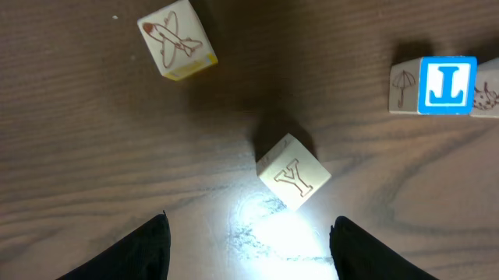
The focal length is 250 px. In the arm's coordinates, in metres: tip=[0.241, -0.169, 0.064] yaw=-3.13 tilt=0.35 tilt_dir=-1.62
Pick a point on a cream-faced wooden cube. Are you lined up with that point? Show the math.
Cream-faced wooden cube: pixel (291, 172)
Spot straight below the gripper: (247, 178)
Gap right in the picture ≈ 0.024 m
Gap up in the picture ≈ 0.012 m
Picture right, in the arm's axes = (cos(yaw), sin(yaw)) = (cos(-3.13), sin(-3.13)) = (-1.000, -0.012)
Picture up, in the arm's axes = (-sin(yaw), cos(yaw)) = (0.012, -1.000)
Move = gap right × picture right + gap up × picture up = 0.024 × (-1.000, -0.012) + 0.012 × (0.012, -1.000) = (-0.024, -0.012) m
Goal = tip + move = (0.241, -0.169) + (-0.024, -0.012) = (0.217, -0.181) m
Length of the move = √((-0.024)² + (-0.012)²) = 0.027 m
Lined up (within 0.02 m)? 0.027 ≥ 0.02, so no
